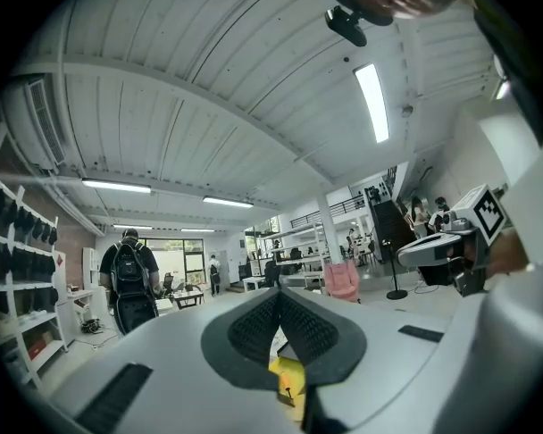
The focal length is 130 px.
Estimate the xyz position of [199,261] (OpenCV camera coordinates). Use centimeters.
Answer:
(-291.7, 177.6, 497.8)

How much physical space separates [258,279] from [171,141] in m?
3.259

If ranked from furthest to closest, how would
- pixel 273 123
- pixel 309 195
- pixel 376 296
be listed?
pixel 309 195 → pixel 376 296 → pixel 273 123

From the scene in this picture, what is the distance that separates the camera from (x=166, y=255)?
172.95 inches

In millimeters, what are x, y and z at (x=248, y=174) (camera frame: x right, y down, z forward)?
(-465, -864, 2669)

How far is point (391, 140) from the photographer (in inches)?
74.72

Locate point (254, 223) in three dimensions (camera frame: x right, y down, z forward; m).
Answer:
(-0.697, 0.268, 5.363)

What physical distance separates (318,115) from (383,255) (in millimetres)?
4448

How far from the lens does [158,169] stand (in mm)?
1933

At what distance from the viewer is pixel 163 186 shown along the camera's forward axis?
221.4 centimetres

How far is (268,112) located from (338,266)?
3.017 m

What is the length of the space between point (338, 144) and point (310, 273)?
2.975 metres

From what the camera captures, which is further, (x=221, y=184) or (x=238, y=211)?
(x=238, y=211)

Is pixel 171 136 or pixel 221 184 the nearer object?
pixel 171 136

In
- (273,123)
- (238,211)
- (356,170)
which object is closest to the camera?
(273,123)

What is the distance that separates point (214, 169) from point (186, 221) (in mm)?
2725

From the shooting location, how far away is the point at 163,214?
363.5cm

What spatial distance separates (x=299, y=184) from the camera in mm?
3332

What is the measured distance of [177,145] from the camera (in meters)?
1.615

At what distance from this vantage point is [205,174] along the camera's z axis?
2413 millimetres

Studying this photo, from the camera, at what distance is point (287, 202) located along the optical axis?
4253 millimetres

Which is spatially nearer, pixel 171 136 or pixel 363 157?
pixel 171 136

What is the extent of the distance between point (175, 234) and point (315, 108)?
5991 mm
